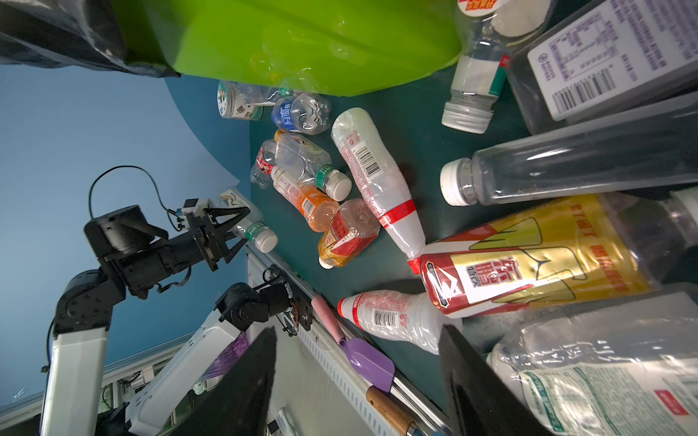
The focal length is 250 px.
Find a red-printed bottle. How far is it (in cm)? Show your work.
Pixel: (379, 179)
Edges: (365, 201), (404, 180)
Size in pixels = √((404 − 365)² + (201 − 180)²) = 44 px
Real size ≈ 5.1 cm
Distance from the camera = focal length × real size ÷ size in pixels = 250 × 5.1 ÷ 44 = 29.0 cm
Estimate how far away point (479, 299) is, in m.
0.196
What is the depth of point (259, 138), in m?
0.665
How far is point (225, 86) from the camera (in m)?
0.572
